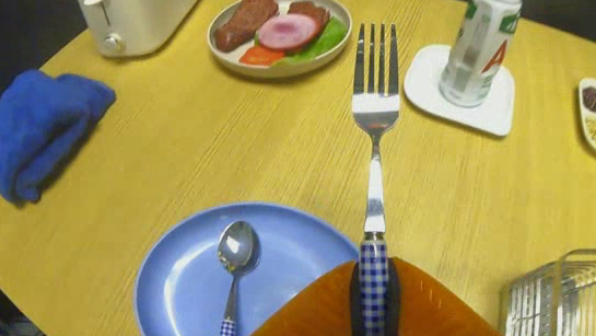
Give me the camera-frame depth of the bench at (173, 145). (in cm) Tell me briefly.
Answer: 39.5 cm from the camera.
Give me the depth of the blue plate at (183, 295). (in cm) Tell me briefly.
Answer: 28.0 cm from the camera.
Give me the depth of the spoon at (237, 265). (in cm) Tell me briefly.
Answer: 29.1 cm from the camera.
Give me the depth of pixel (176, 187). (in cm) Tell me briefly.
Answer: 35.8 cm from the camera.
